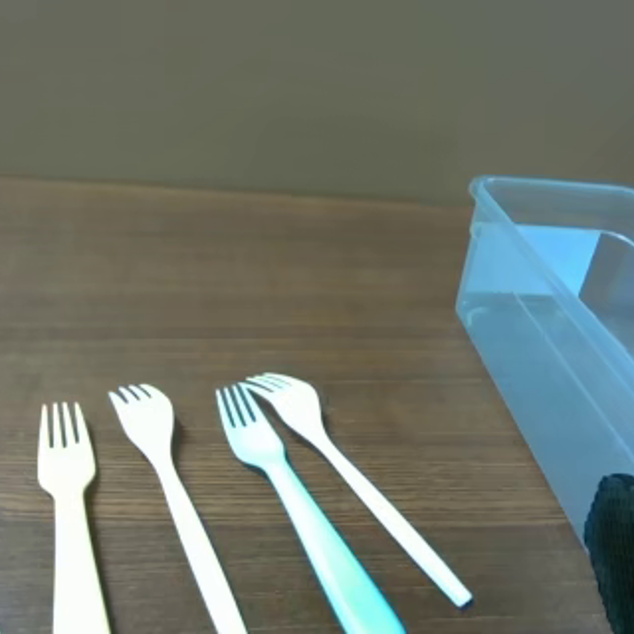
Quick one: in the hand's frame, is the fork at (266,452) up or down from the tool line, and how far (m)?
down 0.152 m
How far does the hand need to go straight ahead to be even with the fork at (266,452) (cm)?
18.6 cm
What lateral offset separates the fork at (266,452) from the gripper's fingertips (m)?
left 0.013 m
